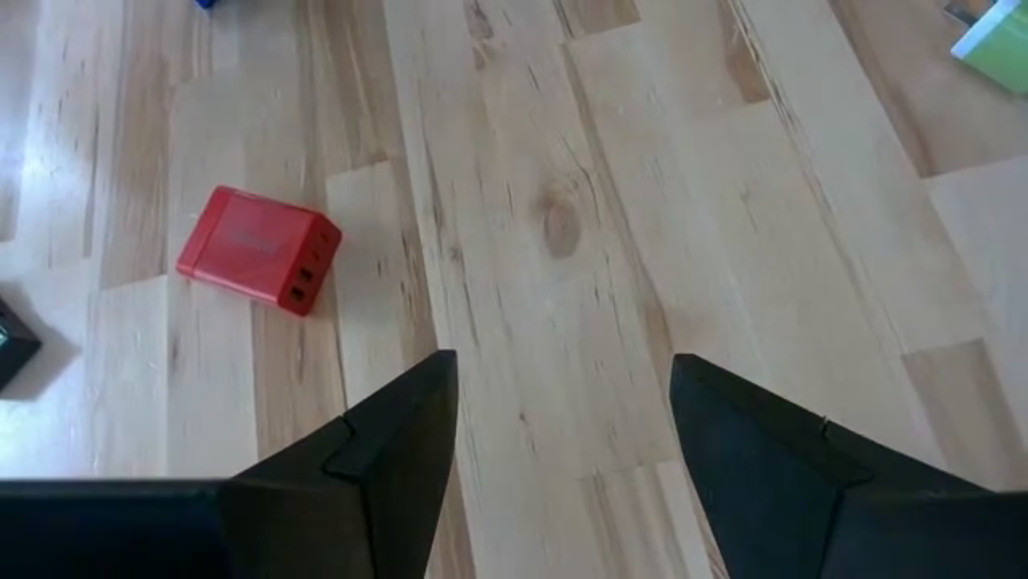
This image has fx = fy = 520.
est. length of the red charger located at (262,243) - 6.1 cm
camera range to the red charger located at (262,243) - 22.8 cm
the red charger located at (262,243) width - 4.3 cm
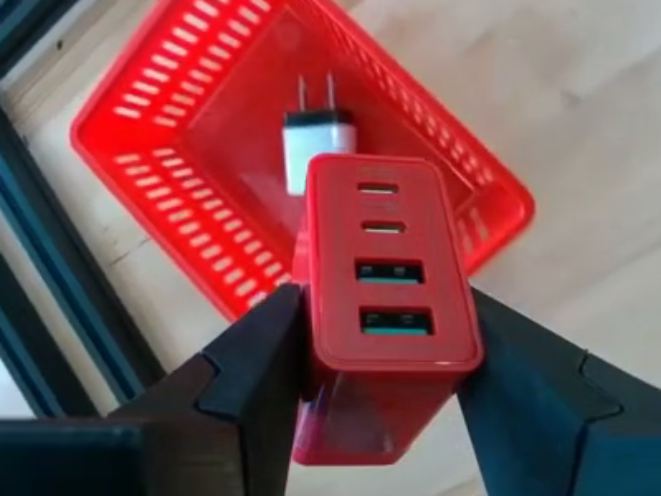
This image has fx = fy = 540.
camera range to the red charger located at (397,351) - 8.2 cm
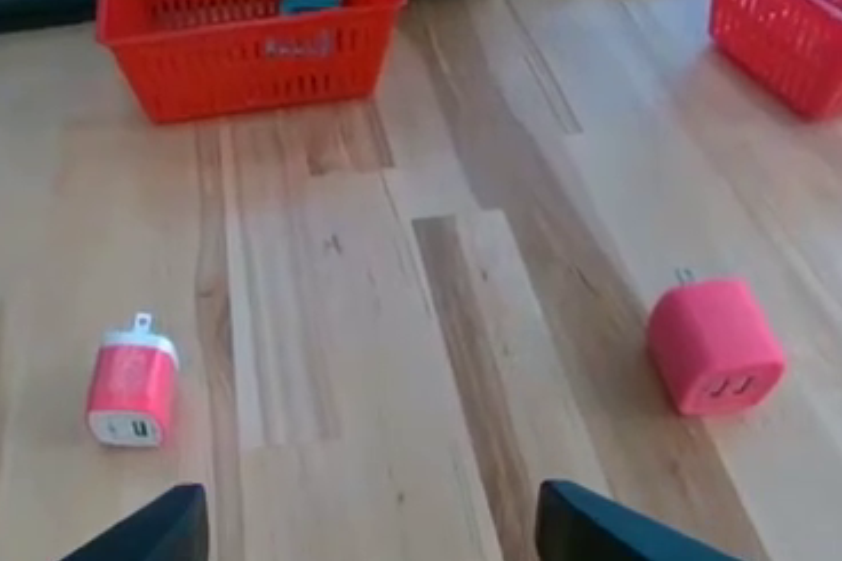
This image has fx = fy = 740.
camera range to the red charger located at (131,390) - 27.2 cm
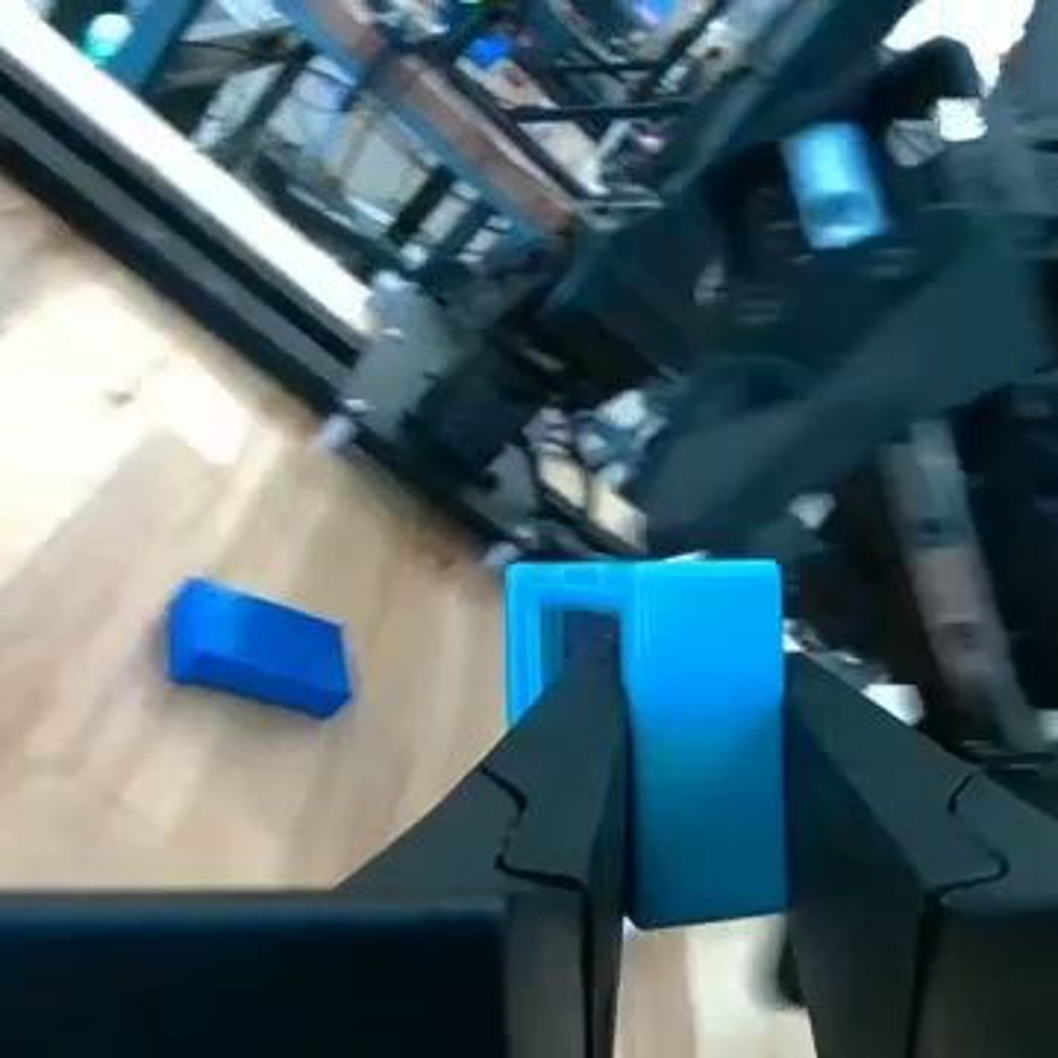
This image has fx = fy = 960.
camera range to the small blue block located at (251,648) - 32.4 cm
